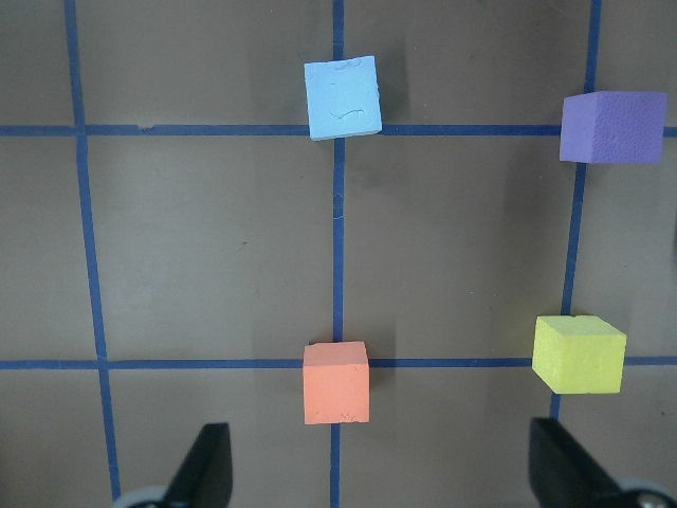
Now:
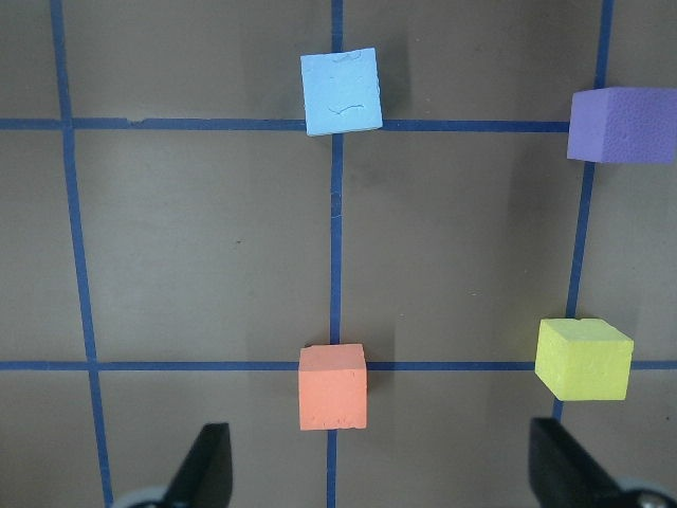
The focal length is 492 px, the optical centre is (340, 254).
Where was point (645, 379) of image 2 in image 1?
[639, 374]
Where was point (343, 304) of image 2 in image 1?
[345, 302]
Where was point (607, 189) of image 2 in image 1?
[599, 190]
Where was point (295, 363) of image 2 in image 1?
[299, 360]
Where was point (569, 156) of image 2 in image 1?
[561, 158]
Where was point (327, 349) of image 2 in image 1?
[330, 347]
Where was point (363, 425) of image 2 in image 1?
[366, 419]
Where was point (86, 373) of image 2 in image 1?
[96, 371]
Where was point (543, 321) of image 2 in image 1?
[539, 318]
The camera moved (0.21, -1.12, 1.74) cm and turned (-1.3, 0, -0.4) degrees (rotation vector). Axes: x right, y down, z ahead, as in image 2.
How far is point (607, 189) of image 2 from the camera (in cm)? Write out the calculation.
Match in image 1: (599, 190)
Lens distortion: small
With the camera's turn undone = (599, 190) rotated by (1.3, 0, 0.4) degrees = (600, 180)
Shift in y = 180 − 189 = -9 px, too small to triangulate
Depth by eye ≈ 46.7 cm
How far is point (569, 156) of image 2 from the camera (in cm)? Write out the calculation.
Match in image 1: (561, 158)
Lens distortion: small
With the camera's turn undone = (561, 158) rotated by (1.3, 0, 0.4) degrees = (563, 148)
Shift in y = 148 − 156 = -8 px, too small to triangulate
Depth by eye ≈ 45.2 cm
